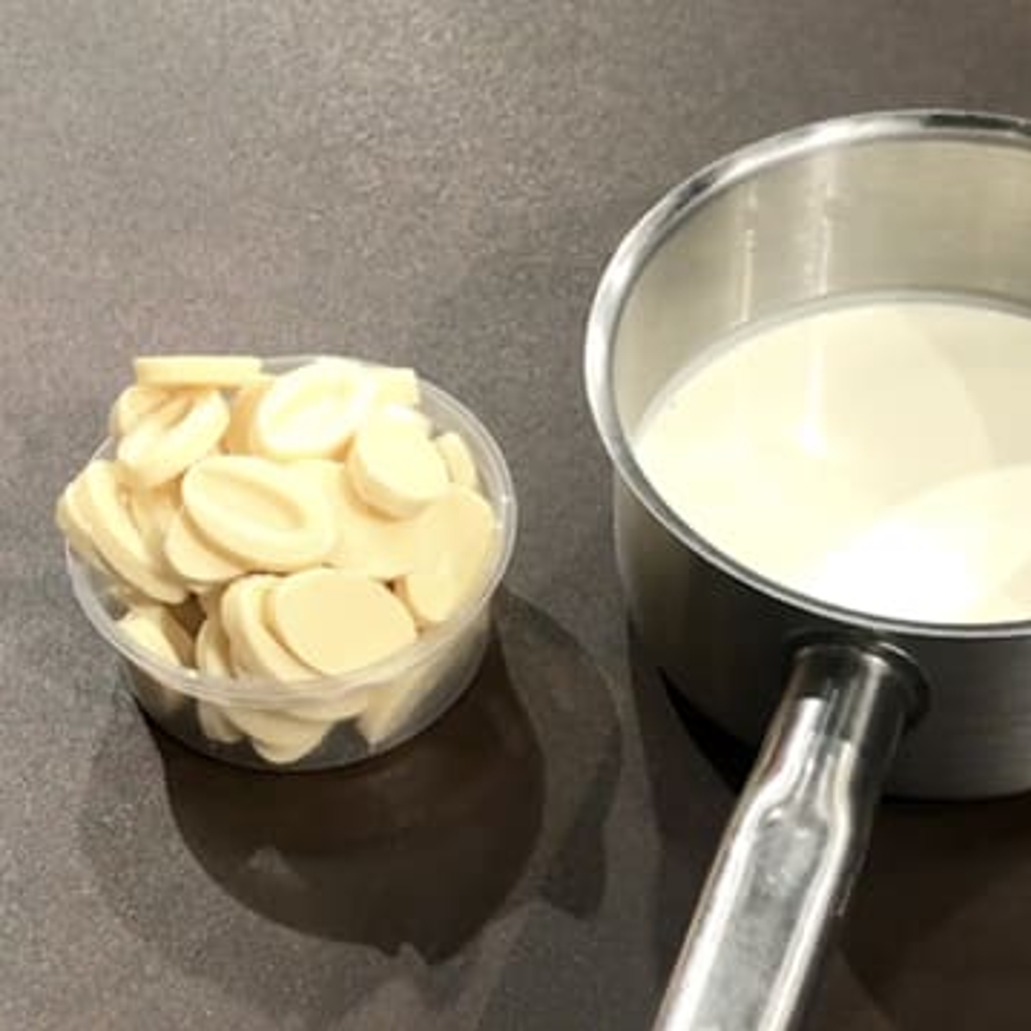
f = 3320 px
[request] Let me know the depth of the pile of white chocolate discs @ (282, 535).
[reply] 67 cm or so.
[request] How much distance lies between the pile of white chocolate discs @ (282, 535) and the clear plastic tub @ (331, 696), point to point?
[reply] ~3 cm
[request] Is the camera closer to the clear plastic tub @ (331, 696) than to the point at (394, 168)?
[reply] yes
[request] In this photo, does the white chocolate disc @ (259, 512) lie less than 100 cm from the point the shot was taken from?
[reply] yes
